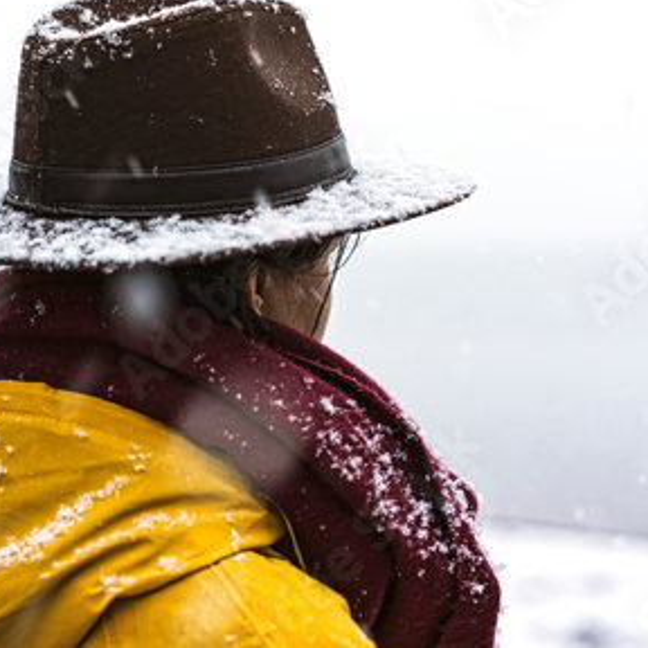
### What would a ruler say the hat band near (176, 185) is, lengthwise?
196 millimeters

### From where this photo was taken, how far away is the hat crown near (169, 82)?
745 millimeters

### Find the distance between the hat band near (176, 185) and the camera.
741 millimeters

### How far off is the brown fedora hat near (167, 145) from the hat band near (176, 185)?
24 millimeters

